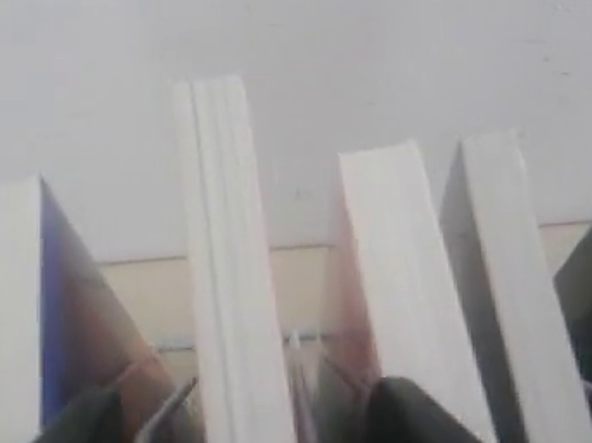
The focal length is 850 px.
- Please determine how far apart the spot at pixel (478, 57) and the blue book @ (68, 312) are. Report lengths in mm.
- roughly 178 mm
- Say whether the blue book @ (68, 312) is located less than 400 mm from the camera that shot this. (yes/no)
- yes
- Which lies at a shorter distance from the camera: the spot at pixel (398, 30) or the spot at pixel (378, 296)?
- Going with the spot at pixel (378, 296).
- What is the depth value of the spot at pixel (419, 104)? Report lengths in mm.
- That's 318 mm.
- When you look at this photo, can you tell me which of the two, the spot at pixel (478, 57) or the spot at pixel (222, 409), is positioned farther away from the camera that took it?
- The spot at pixel (478, 57) is the more distant one.
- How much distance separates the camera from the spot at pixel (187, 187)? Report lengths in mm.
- 169 mm or so.
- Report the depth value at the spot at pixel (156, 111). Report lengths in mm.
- Looks like 307 mm.
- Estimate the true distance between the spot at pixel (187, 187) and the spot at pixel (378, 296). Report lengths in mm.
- That's roughly 43 mm.
